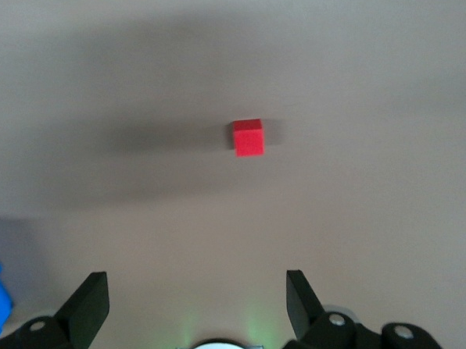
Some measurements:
(1) If the gripper moves 9 cm in the direction it points, is it still short of the red cube, or not? Answer yes or no.
Solution: Yes.
(2) Distance and direction, both horizontal and vertical, from the gripper's aim to the red cube? No need to be exact.
Solution: You'd go 5 cm to the right and 8 cm up.
